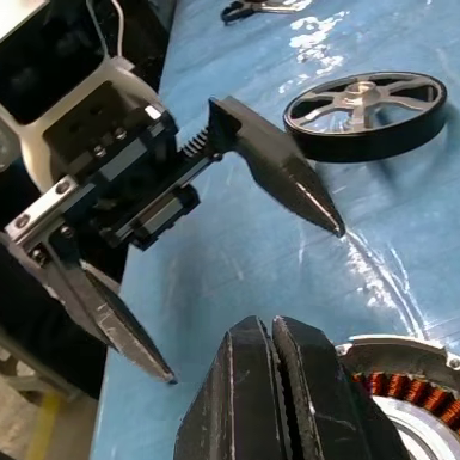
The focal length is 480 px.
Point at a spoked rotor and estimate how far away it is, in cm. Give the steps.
Location: (367, 114)
Edges: (285, 126), (442, 109)
Apparent size = sqrt((442 - 285)^2 + (126 - 109)^2) = 158 px
True size: about 7.7 cm
Depth = focal length * true size / apparent size = 480 * 7.7 / 158 = 23.4 cm
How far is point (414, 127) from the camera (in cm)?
22.8
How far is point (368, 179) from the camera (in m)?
0.244
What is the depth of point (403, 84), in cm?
25.9
